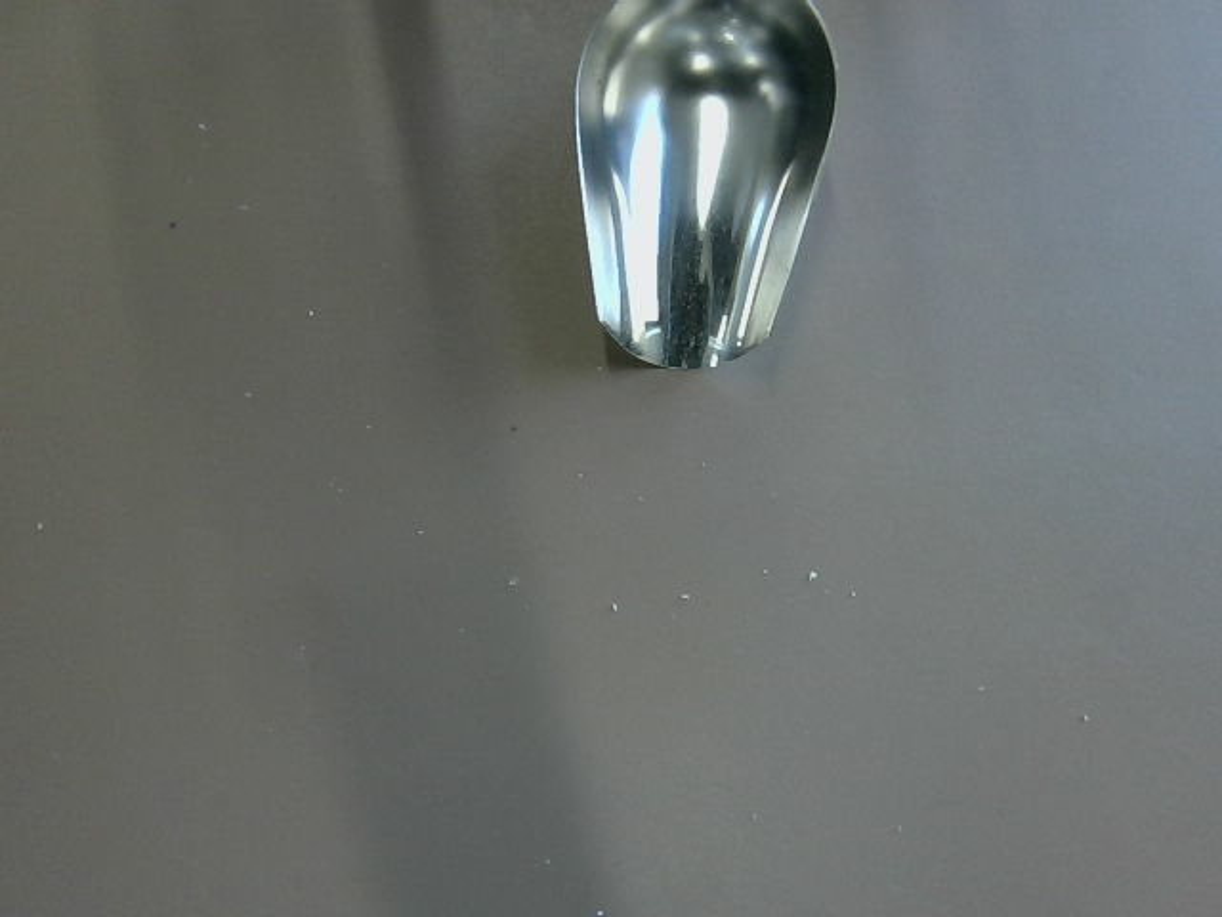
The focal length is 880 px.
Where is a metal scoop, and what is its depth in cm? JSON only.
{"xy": [707, 96], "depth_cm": 33.6}
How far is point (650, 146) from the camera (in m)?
0.336
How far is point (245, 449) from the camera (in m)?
0.362
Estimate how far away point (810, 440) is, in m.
0.355
